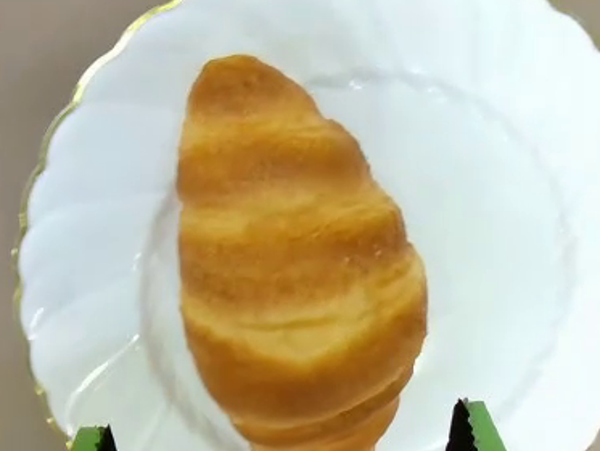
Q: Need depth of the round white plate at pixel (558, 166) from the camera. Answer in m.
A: 0.176
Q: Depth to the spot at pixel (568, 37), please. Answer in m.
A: 0.161
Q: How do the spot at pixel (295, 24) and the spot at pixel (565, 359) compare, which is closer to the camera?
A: spot at pixel (295, 24)
